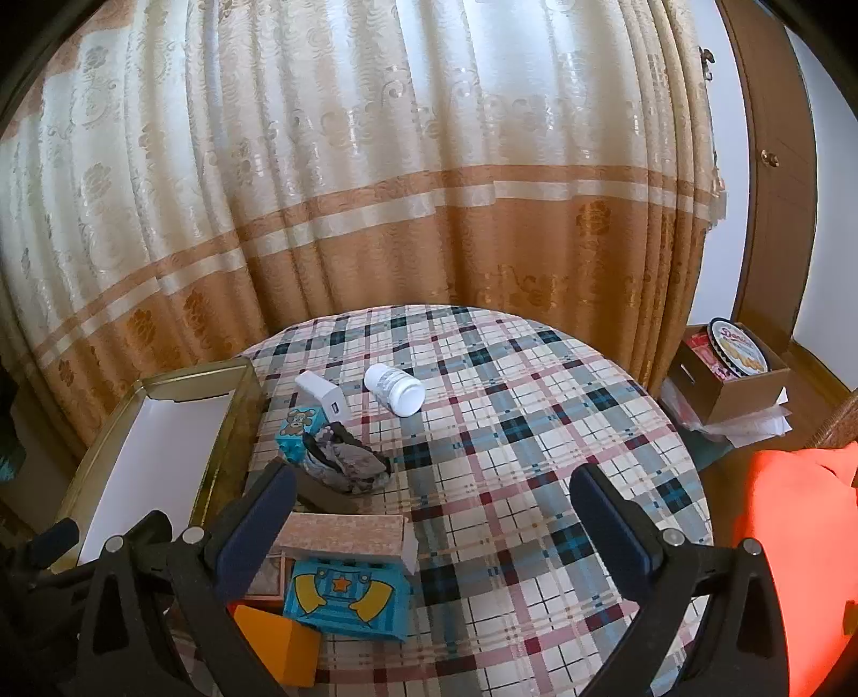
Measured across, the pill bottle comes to 3 centimetres.
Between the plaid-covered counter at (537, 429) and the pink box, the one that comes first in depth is the pink box.
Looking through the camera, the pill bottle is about 27 centimetres away.
